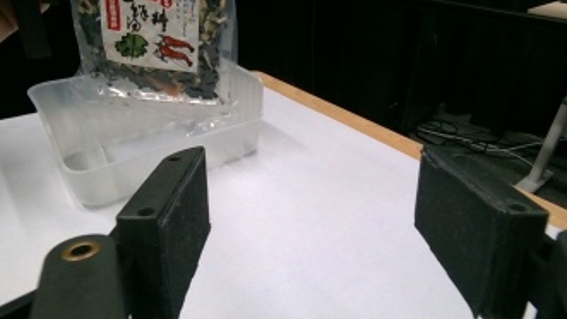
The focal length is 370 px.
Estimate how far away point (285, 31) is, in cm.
154.8
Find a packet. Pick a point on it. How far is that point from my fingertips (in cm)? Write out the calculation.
Where the fingertips would meet: pixel (311, 167), depth: about 11.2 cm
Packet: pixel (153, 12), depth: about 37.2 cm
Ahead = object depth - fingertip depth = 37.2 - 11.2 = 26.0 cm
Right of the fingertips: about -13.8 cm
Down from the fingertips: about -13.9 cm
Straight-line distance = sqrt(ahead^2 + right^2 + down^2) = sqrt(26.0^2 + (-13.8)^2 + (-13.9)^2) = 32.6 cm
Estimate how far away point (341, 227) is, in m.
0.363
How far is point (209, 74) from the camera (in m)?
0.401
